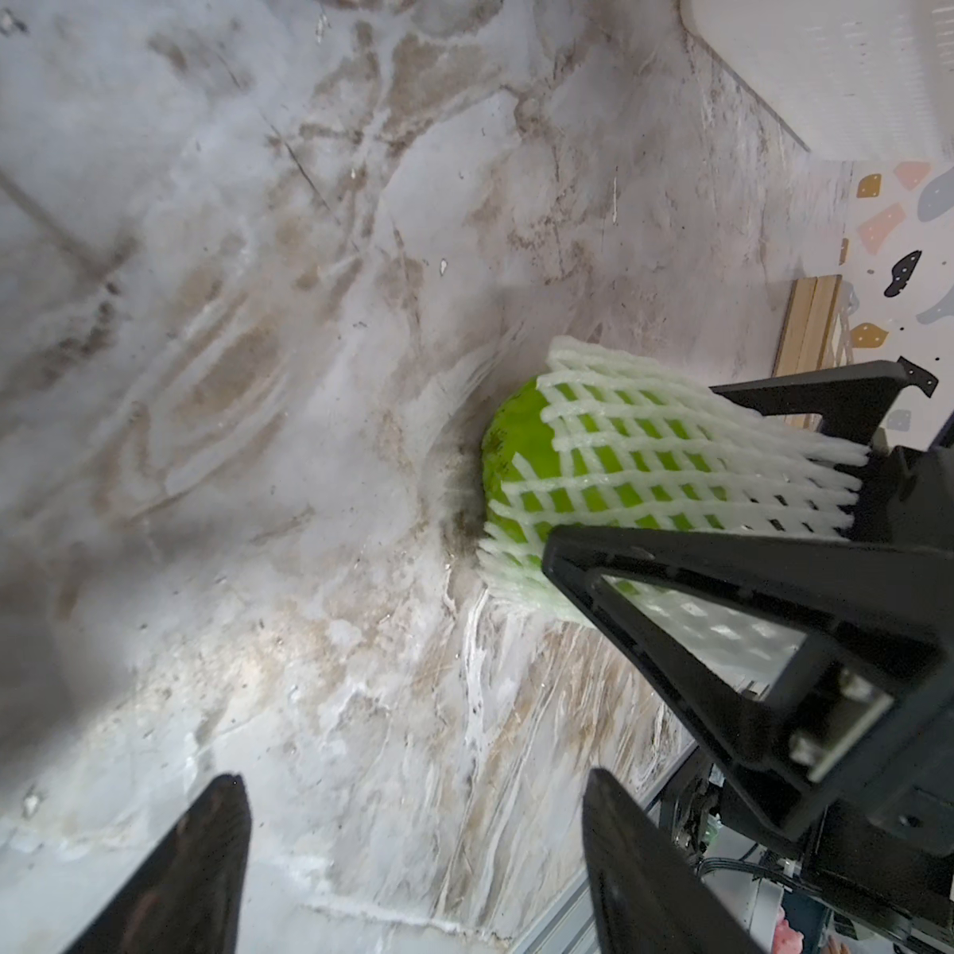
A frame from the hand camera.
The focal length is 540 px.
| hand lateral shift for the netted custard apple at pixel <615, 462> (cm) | right 5.4 |
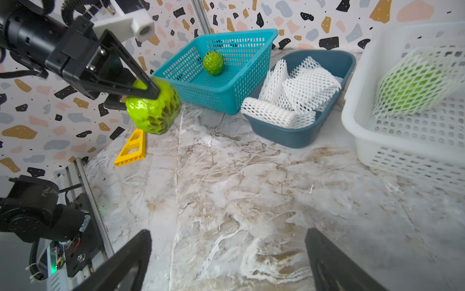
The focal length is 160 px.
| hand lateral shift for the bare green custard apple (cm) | left 10.0 |
